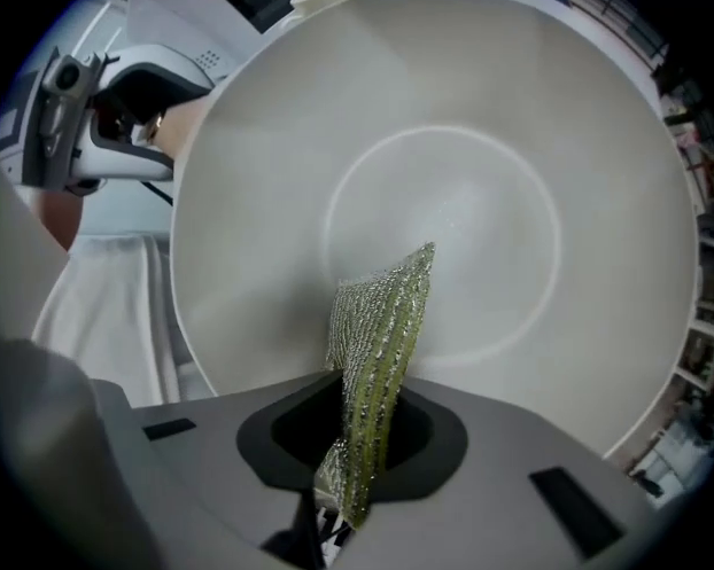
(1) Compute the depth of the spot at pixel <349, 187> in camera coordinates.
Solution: 13.3 cm from the camera.
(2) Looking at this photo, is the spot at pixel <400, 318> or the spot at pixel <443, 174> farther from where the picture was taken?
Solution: The spot at pixel <443, 174>.
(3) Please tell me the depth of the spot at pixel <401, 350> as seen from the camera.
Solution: It's 7.2 cm away.
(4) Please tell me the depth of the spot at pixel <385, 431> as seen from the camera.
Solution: Estimated at 6.5 cm.
